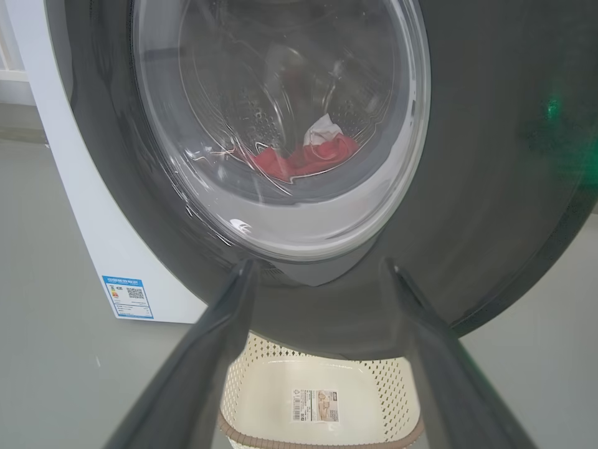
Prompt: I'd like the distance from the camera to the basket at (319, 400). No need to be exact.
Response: 52 centimeters

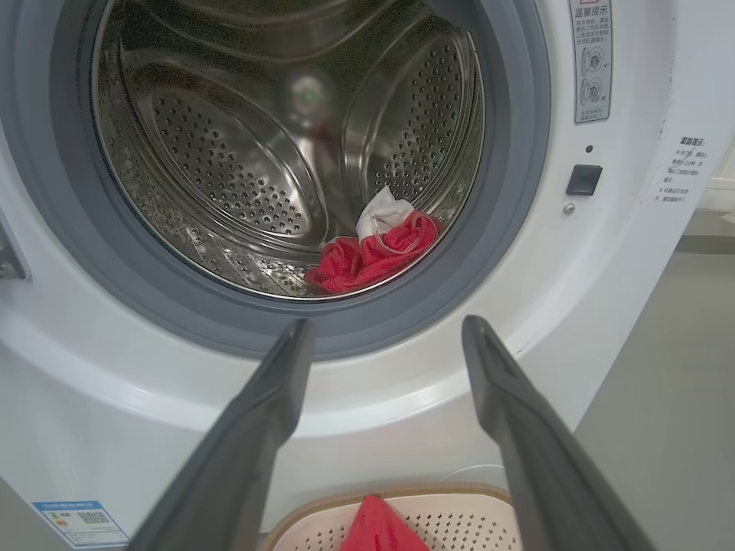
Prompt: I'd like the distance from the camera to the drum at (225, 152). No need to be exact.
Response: 60 centimeters

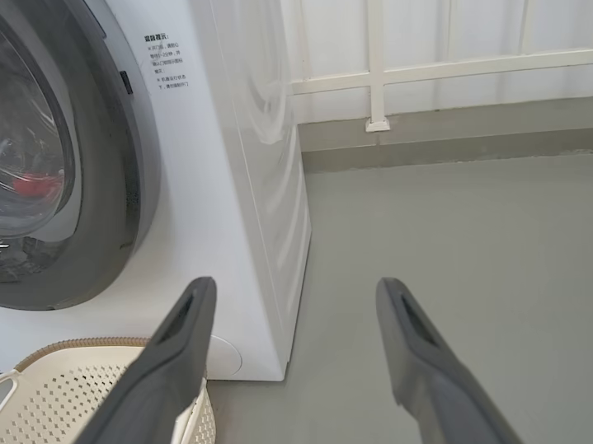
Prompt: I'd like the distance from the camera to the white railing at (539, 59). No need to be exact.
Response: 119 centimeters

